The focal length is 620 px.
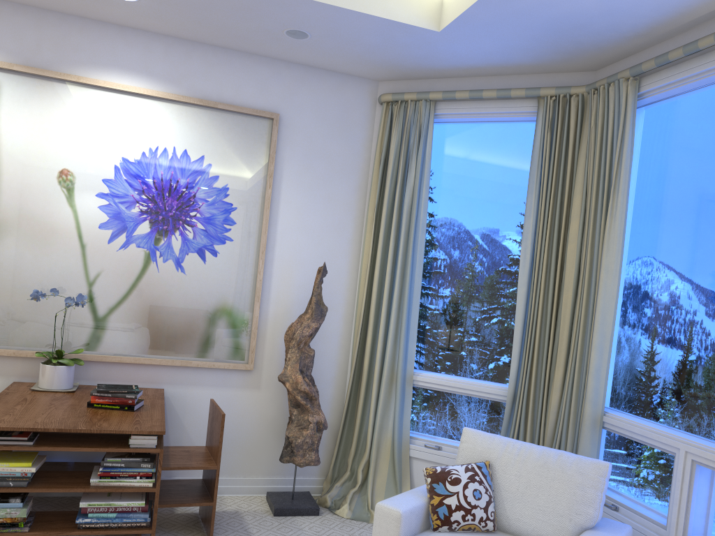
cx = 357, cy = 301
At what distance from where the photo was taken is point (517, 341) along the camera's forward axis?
128 inches

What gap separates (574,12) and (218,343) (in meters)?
2.39

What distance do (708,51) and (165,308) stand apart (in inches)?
111

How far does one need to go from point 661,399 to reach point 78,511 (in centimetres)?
250

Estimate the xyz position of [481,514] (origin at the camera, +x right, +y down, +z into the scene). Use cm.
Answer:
(49, 84, 245)

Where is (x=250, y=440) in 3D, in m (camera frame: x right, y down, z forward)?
(-0.62, 0.80, 3.58)

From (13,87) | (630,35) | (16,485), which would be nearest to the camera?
(16,485)

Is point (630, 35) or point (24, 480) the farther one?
point (630, 35)

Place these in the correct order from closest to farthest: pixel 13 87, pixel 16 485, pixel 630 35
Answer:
pixel 16 485, pixel 630 35, pixel 13 87

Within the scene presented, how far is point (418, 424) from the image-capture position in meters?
3.55

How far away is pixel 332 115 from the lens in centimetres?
361

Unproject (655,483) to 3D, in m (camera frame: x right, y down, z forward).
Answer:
(1.24, 0.76, 2.57)

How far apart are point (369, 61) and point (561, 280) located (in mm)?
1569

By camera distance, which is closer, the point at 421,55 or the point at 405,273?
the point at 421,55

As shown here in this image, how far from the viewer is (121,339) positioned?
3322 millimetres

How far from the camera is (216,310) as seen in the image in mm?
3465

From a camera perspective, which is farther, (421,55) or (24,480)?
(421,55)

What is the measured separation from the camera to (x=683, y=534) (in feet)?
7.95

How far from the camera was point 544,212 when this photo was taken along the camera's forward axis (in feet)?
10.6

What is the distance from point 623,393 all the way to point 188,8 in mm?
2731

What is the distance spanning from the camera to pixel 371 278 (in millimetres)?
3667

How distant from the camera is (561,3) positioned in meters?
2.49

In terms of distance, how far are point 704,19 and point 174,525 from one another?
3275 millimetres
